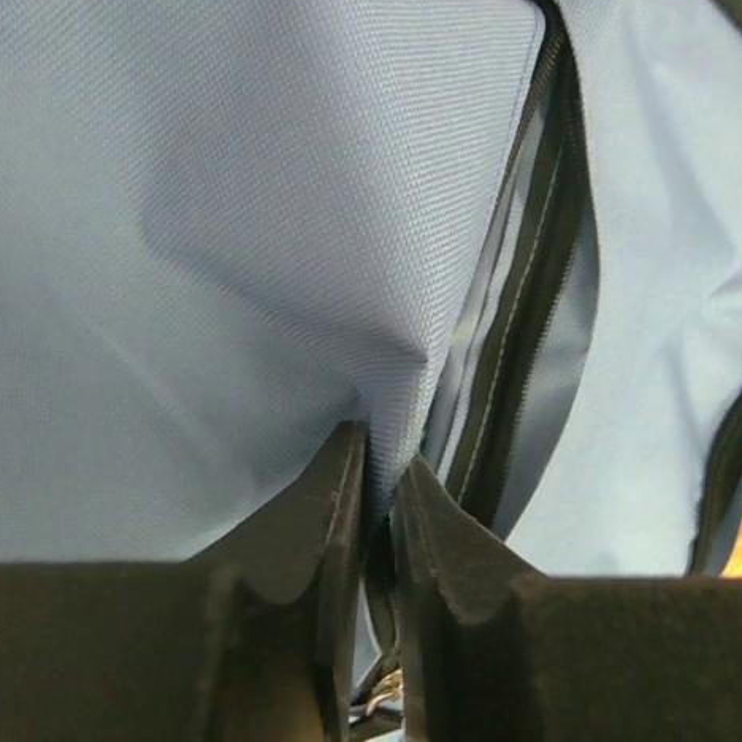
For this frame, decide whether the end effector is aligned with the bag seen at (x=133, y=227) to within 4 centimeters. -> no
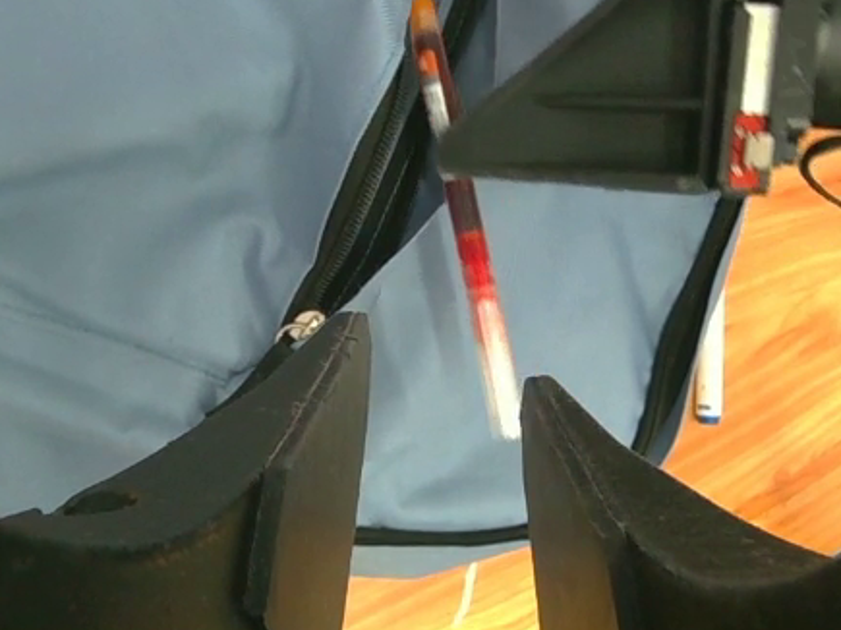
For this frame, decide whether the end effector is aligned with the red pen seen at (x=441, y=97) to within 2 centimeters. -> no
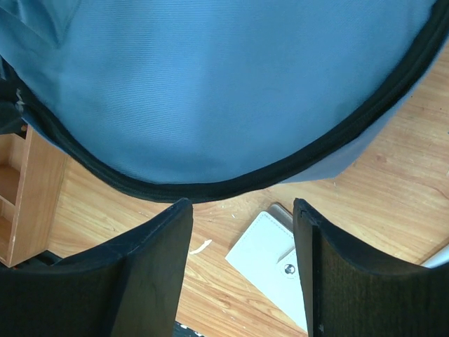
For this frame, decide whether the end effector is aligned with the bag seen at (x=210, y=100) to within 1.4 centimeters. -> no
